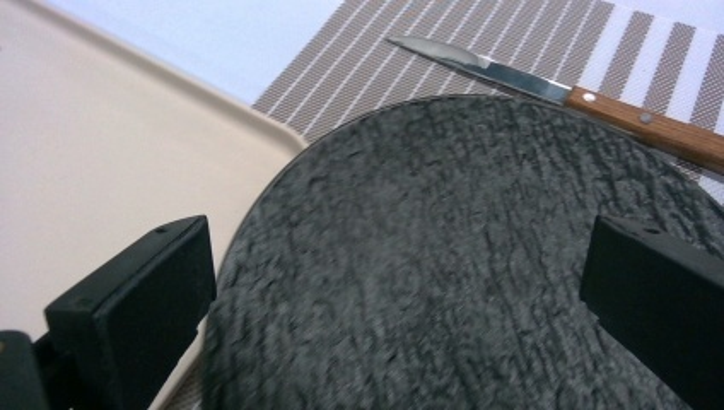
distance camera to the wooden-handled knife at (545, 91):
20.0 cm
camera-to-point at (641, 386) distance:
13.1 cm
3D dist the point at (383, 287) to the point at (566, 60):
16.9 cm
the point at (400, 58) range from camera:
21.9 cm
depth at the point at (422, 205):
16.3 cm
